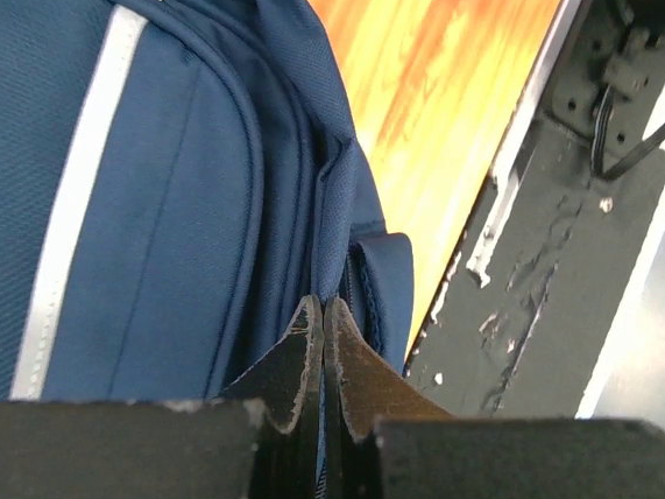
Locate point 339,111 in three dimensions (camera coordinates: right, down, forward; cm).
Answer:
(0.3, -5.2, 19.1)

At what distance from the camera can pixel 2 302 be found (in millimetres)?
184

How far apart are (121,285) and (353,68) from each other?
0.532 feet

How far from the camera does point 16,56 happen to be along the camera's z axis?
188 millimetres

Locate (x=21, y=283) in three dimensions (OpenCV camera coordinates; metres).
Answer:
(-0.116, 0.013, 0.185)

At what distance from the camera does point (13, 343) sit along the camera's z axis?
18.4 cm

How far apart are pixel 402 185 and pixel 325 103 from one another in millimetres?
98

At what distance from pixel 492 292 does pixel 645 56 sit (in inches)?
6.83

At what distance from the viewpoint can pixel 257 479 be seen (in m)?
0.036

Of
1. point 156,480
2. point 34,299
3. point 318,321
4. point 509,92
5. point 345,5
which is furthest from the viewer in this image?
point 509,92

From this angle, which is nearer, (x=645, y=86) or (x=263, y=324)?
(x=263, y=324)

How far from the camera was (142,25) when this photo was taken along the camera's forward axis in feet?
0.642

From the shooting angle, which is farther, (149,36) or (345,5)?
(345,5)

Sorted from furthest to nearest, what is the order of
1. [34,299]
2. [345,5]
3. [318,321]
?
[345,5] → [34,299] → [318,321]

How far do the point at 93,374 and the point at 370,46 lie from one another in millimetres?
209

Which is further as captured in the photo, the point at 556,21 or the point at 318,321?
the point at 556,21

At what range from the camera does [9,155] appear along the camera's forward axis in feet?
0.612

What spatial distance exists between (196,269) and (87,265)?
0.131 feet

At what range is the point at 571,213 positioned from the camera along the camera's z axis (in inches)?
12.00

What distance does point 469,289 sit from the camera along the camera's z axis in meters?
0.290

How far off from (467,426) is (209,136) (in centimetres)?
18.4

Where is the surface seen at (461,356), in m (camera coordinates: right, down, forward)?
(0.074, 0.061, 0.290)

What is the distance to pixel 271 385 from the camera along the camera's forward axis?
83mm
